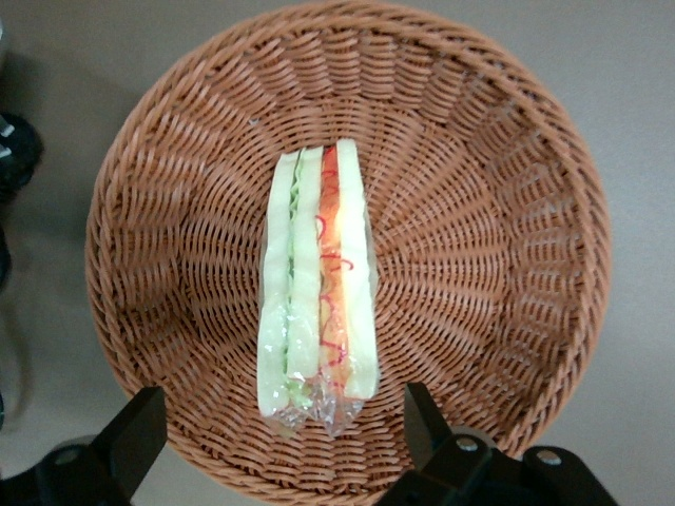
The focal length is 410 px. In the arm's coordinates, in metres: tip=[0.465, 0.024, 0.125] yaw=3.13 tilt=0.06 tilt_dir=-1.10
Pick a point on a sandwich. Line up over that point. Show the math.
Sandwich: pixel (317, 297)
Where the gripper would land: (311, 382)
Gap right in the image ≈ 0.003 m
Gap up in the image ≈ 0.033 m
Image right, in the arm's axes = (cos(yaw), sin(yaw)) = (cos(3.13), sin(3.13)) = (-1.000, 0.012)
Image up, in the arm's axes = (-sin(yaw), cos(yaw)) = (-0.012, -1.000)
Move = gap right × image right + gap up × image up = 0.003 × (-1.000, 0.012) + 0.033 × (-0.012, -1.000) = (-0.003, -0.033) m
New position = tip + move = (0.465, 0.024) + (-0.003, -0.033) = (0.462, -0.009) m
Distance to move = √((-0.003)² + (-0.033)²) = 0.033 m
Lined up already (within 0.02 m)? 0.033 ≥ 0.02, so no
